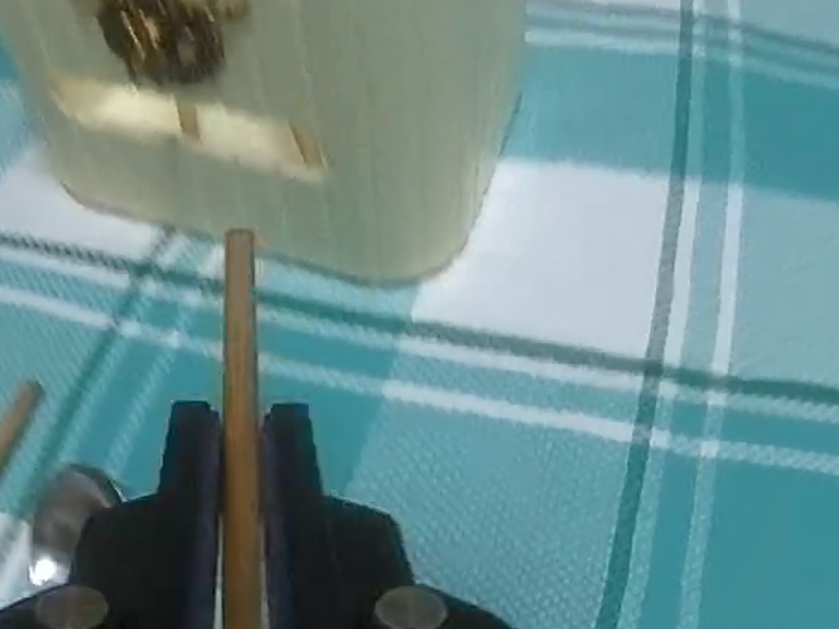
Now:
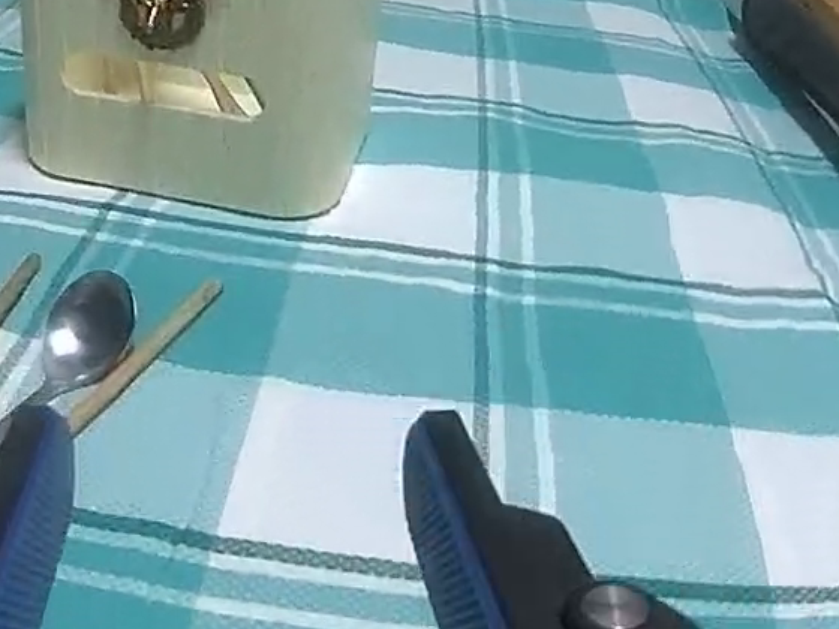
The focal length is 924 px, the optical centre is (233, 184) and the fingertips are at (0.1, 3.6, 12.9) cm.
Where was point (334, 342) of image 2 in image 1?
[419, 545]
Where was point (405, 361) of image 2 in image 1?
[512, 584]
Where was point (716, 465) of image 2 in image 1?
out of view
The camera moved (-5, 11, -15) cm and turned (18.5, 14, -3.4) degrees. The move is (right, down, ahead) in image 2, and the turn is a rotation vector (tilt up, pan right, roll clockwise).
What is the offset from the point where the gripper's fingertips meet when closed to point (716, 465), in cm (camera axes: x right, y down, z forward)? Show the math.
Match in image 1: out of view, so can't triangulate
Estimated depth: about 28.1 cm
Right of the camera: about 17.0 cm
Down from the camera: about 9.9 cm
Offset = (right, down, depth) - fingertips = (17.0, 9.9, 28.1) - (0.1, 3.6, 12.9) = (16.9, 6.3, 15.2) cm
Would closing now pinch that exact spot? no
